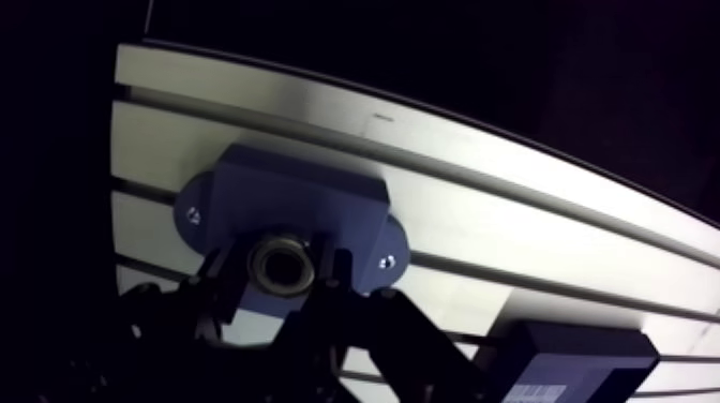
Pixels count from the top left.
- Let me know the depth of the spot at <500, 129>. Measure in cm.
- 18.4 cm, roughly.
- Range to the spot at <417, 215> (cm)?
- Around 20.2 cm.
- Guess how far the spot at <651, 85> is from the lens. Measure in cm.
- I'd say 17.1 cm.
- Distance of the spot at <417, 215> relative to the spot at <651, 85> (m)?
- I'd say 0.150 m.
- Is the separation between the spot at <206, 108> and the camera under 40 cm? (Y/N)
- Y
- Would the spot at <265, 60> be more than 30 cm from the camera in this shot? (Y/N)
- N
